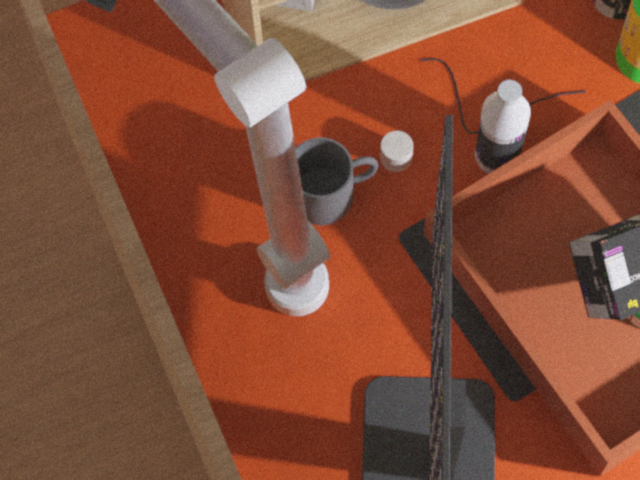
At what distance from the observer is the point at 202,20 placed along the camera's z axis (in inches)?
67.54

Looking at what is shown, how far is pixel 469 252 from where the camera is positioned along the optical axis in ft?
7.219

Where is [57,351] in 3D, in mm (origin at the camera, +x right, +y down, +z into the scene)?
(-507, 215, 3153)

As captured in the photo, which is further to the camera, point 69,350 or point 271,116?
point 69,350

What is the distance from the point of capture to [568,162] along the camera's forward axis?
2.245 m

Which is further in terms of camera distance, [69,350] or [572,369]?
[69,350]

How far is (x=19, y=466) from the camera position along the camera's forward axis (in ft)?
10.080

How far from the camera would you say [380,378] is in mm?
2134

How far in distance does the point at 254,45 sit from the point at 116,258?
1.583 meters

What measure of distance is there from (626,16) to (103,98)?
0.749m

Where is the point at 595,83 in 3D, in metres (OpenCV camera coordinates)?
(0.387, -0.220, 2.293)

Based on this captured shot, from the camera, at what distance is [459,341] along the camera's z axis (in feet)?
7.087

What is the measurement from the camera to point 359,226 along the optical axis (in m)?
2.223

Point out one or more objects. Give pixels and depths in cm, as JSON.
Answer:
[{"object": "bottle", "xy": [502, 127], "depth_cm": 210.9}, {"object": "cylinder", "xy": [396, 151], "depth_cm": 221.7}]

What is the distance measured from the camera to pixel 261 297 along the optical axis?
7.180 feet

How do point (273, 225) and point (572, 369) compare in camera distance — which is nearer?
point (273, 225)

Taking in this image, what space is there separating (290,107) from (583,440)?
0.620 m

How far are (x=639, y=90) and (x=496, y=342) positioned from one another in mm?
426
